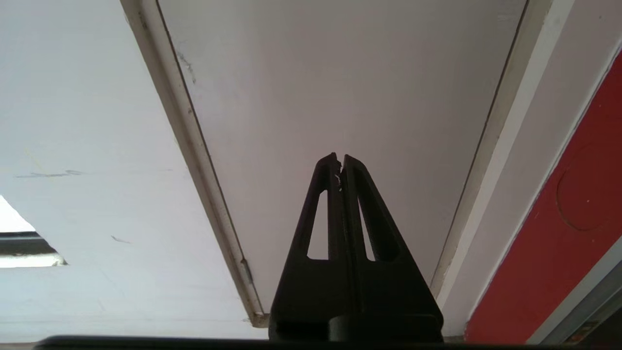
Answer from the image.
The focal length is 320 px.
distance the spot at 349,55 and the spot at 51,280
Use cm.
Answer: approx. 95.2 centimetres
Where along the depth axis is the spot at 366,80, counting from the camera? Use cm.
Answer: approx. 49.9 centimetres
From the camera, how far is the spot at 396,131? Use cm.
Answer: approx. 55.9 centimetres
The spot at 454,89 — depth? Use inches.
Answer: approx. 20.0 inches
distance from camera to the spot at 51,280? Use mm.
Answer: approx. 836 millimetres
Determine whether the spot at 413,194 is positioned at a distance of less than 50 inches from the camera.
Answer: yes
